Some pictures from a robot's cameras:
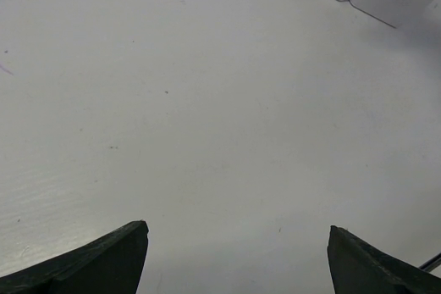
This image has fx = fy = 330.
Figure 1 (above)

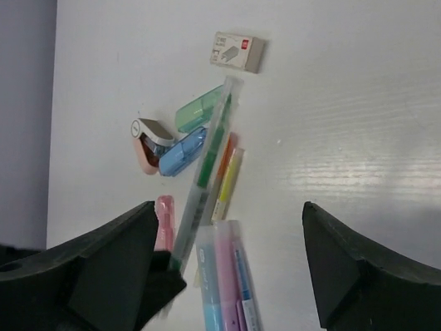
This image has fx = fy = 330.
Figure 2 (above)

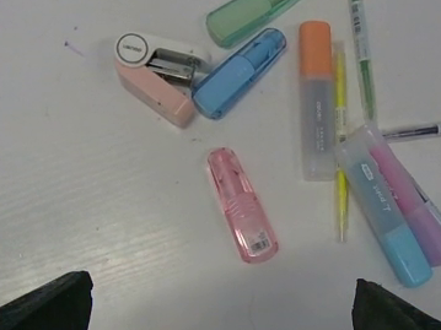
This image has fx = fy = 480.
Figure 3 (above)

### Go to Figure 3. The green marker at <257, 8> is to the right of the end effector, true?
Yes

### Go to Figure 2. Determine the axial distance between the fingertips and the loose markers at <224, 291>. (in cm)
2.2 centimetres

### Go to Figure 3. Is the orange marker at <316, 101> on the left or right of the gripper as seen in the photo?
Right

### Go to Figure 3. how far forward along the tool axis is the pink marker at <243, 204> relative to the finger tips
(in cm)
14.8 centimetres

